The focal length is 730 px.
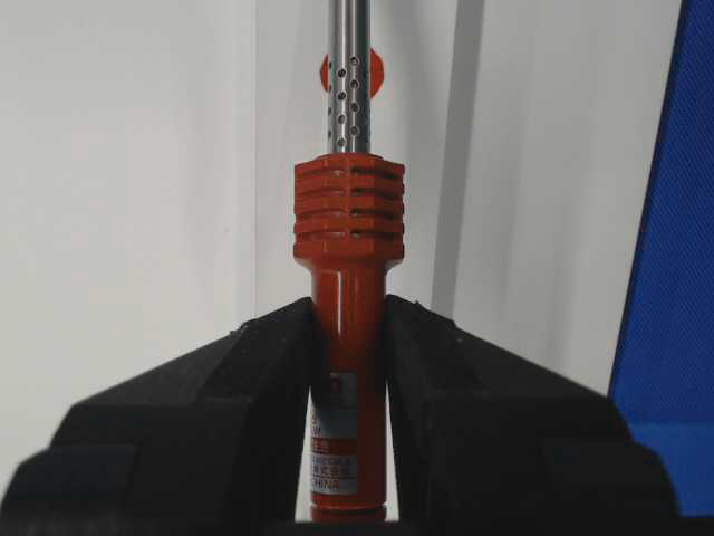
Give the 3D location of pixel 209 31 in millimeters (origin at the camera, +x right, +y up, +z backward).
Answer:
(-44, 75, -221)

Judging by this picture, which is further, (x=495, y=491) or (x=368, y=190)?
(x=368, y=190)

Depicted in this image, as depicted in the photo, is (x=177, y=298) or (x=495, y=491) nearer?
(x=495, y=491)

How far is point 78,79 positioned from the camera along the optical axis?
219mm

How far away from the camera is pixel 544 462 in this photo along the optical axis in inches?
2.82

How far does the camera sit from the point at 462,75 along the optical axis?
0.779 feet

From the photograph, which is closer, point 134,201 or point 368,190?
point 368,190

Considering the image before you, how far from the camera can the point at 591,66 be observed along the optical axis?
9.58 inches

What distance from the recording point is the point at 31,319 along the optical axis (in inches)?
9.43

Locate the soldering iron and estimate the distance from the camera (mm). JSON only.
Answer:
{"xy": [347, 239], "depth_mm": 144}

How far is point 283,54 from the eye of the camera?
226mm

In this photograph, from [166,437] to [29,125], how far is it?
0.179 m

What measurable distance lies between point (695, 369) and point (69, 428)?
0.271 meters

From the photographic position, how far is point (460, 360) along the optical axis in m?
0.100

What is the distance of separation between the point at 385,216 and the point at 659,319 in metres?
0.174

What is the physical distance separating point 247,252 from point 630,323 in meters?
0.148

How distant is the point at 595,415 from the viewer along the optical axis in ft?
0.253

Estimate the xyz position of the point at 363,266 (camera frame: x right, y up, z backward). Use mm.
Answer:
(2, 2, -147)
